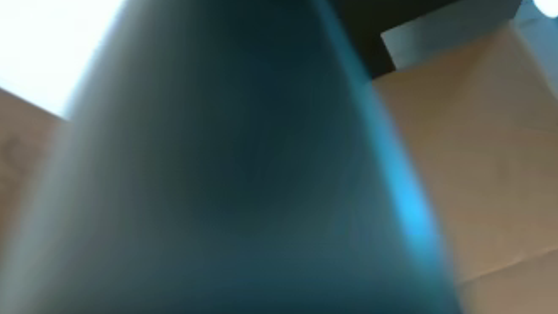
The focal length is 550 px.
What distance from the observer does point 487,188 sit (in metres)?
1.018

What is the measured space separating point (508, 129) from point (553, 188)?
0.126 meters

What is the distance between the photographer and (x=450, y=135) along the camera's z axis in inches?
41.46

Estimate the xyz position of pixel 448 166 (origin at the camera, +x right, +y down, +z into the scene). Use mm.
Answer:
(311, 15, 1042)

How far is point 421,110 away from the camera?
3.536 ft

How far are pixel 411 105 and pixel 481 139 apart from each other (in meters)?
0.140

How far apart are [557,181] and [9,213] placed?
34.51 inches

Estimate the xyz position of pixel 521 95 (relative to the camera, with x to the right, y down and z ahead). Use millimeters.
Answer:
(446, -116, 1037)

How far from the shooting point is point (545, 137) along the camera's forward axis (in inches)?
39.87

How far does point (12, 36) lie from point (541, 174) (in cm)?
88.0

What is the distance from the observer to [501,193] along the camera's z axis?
101.1 centimetres

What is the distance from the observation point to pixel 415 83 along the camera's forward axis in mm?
1093

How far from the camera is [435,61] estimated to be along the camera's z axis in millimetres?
1093

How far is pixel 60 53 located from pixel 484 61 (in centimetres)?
78.0

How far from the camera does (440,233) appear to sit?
102.2 cm

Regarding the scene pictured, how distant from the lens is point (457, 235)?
101.4 centimetres

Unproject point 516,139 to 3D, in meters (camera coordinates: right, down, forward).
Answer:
(0.427, -0.034, 1.023)
